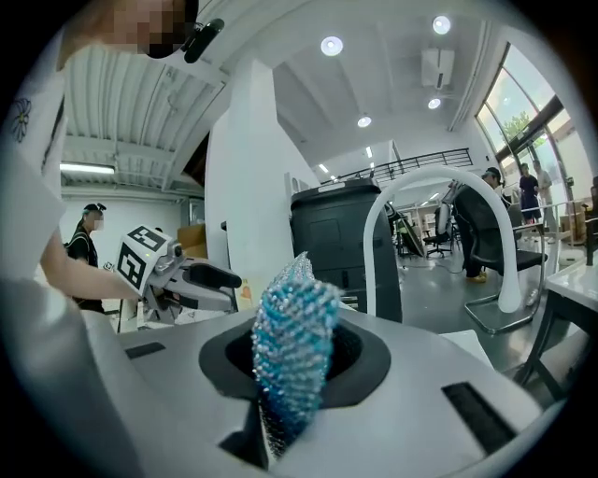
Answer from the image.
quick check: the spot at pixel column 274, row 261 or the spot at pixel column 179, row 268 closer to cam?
spot at pixel column 179, row 268
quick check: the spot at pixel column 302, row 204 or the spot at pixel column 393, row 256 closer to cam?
spot at pixel column 393, row 256
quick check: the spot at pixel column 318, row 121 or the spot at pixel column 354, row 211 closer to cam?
spot at pixel column 354, row 211
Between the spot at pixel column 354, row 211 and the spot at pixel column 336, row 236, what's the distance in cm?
15.3
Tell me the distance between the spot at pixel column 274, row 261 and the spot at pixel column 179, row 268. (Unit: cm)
42.7
